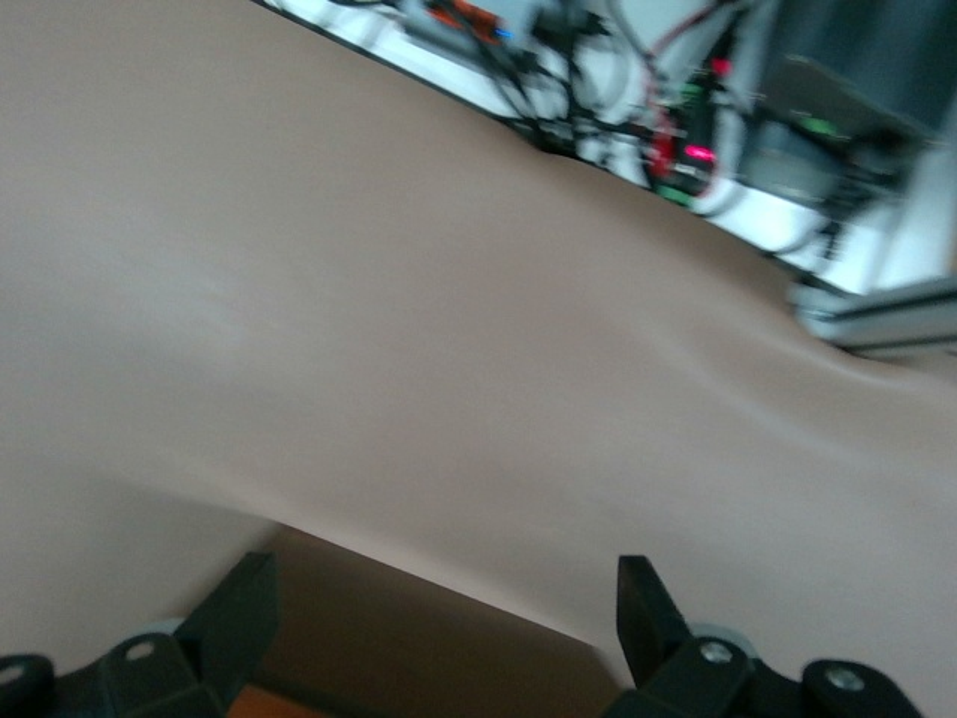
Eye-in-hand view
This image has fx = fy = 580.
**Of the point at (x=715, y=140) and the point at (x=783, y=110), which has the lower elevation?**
It's the point at (x=715, y=140).

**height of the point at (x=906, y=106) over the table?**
It's 7.8 centimetres up.

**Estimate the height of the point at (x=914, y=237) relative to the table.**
Its height is 1.9 centimetres.

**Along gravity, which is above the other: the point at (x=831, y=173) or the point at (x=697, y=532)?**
It's the point at (x=831, y=173).

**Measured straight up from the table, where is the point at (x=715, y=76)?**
Its height is 1.9 centimetres.

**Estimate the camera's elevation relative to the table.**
It's 44.3 centimetres up.

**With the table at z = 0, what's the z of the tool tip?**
The tips are 27.6 centimetres up.

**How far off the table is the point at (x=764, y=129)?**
It's 2.7 centimetres up.

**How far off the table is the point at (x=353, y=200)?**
Its height is 0.0 centimetres.

